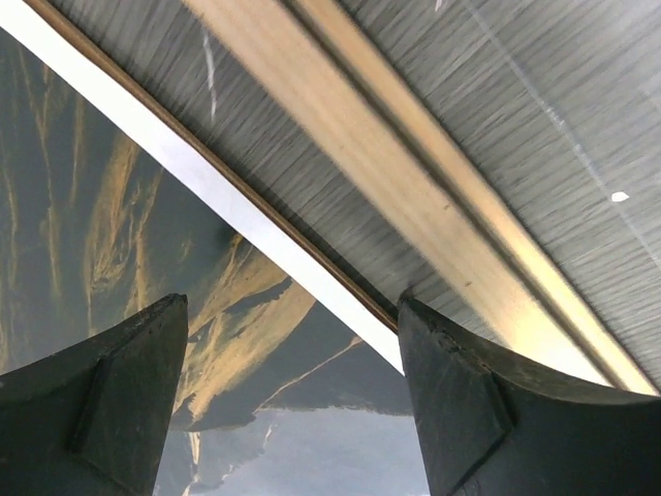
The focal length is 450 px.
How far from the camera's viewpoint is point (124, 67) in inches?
4.80

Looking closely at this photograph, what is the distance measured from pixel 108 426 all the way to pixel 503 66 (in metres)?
0.114

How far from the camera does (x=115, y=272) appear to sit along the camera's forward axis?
0.171 meters

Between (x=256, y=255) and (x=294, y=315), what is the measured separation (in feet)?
0.092

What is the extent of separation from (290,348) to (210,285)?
40mm

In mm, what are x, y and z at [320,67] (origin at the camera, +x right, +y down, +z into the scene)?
(-3, -45, 111)

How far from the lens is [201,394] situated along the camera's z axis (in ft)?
0.679

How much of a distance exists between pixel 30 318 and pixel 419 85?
20.6cm

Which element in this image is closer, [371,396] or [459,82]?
[459,82]

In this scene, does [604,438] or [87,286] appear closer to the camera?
[604,438]

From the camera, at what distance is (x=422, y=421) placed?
0.410 feet

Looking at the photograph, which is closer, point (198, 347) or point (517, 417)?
point (517, 417)

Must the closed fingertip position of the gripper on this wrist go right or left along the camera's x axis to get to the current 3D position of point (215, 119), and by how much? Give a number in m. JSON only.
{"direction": "left", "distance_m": 0.020}

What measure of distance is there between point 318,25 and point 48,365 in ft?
0.312

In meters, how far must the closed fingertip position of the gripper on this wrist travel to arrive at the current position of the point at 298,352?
0.034

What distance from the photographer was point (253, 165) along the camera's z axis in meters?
0.131

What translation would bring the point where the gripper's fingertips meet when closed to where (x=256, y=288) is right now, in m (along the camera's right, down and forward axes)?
(-0.013, -0.004, 0.009)

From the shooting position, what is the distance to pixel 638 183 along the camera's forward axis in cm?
11.1

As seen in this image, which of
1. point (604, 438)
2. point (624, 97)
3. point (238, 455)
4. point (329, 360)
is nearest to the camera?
point (604, 438)

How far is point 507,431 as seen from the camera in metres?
0.076

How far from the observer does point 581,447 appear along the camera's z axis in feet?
0.187

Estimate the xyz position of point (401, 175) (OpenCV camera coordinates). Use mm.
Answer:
(19, -20, 122)

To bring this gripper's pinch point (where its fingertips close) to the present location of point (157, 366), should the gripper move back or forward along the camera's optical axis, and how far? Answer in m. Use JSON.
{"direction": "back", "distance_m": 0.032}

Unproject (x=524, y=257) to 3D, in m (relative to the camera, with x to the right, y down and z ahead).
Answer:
(0.054, 0.003, 0.128)

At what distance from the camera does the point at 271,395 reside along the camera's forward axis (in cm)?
19.6

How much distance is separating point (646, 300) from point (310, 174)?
3.92 inches

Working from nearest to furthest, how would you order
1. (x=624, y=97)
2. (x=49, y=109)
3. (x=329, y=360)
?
(x=624, y=97), (x=49, y=109), (x=329, y=360)
